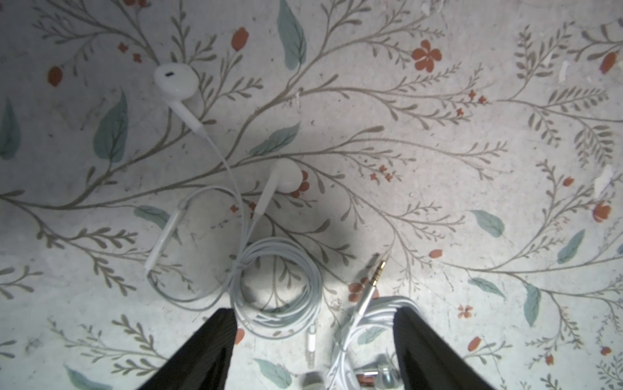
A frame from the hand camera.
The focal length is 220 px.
Point column 516, row 146 is how far from the camera?
0.120 m

Point column 110, row 149 is how far from the camera?
0.104 m

Point column 533, row 291 is how far from the camera?
0.138 m

Point column 72, row 71 is how far from the camera?
0.096 m

Point column 282, row 344 is how far from the camera?
0.130 m

Point column 283, row 181 is how far from the camera?
0.110 m

